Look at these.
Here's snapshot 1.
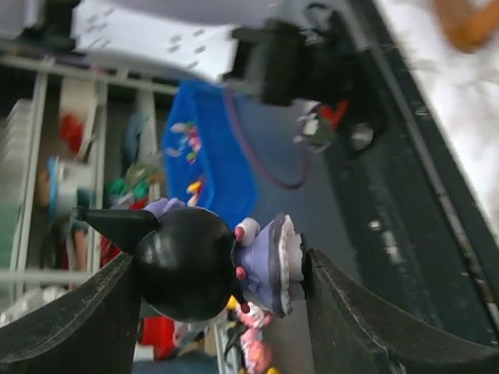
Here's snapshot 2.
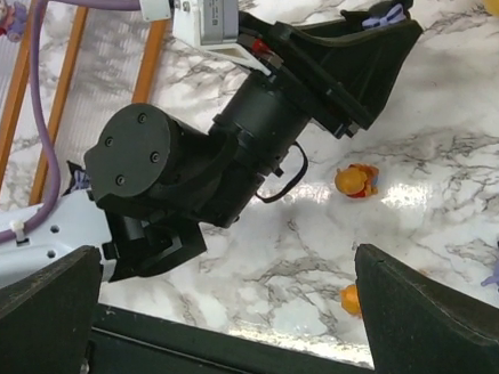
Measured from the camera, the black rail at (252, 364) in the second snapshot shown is 463 mm away.
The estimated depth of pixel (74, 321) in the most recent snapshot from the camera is 123 mm.
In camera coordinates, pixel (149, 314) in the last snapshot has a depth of 543 mm.
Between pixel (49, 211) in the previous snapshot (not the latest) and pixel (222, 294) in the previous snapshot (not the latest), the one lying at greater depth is pixel (49, 211) in the previous snapshot (not the latest).
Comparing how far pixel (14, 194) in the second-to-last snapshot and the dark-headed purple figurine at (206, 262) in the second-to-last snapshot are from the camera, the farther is pixel (14, 194) in the second-to-last snapshot.
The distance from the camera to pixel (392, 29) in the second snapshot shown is 317 mm.
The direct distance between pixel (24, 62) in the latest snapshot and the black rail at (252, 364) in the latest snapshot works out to 403 mm.
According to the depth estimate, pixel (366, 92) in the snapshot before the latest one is 506 mm from the camera.
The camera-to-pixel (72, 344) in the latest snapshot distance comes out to 121 mm.
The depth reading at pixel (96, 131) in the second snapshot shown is 638 mm.
